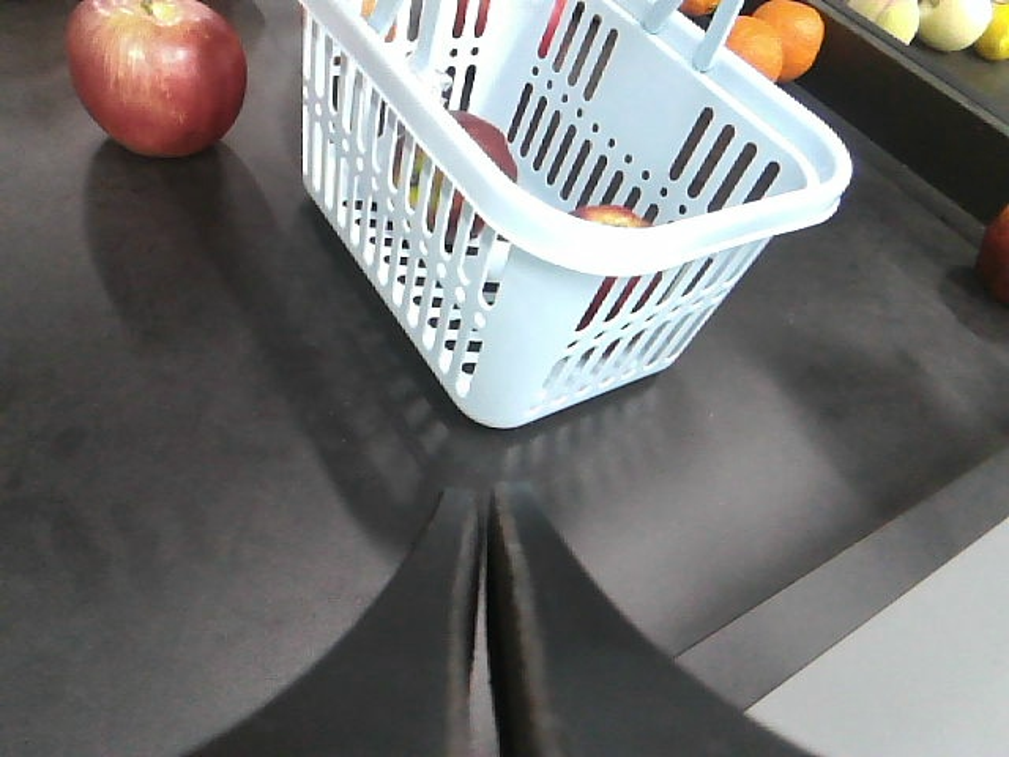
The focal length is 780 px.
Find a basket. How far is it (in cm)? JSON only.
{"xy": [538, 308], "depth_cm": 31.6}
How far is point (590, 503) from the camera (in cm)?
38.1
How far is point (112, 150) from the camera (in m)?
0.469
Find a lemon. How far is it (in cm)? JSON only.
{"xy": [994, 46], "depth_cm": 94.9}
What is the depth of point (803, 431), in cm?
45.4
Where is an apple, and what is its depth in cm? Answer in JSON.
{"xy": [160, 71], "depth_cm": 42.4}
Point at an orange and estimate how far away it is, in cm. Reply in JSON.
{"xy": [754, 40], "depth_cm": 67.8}
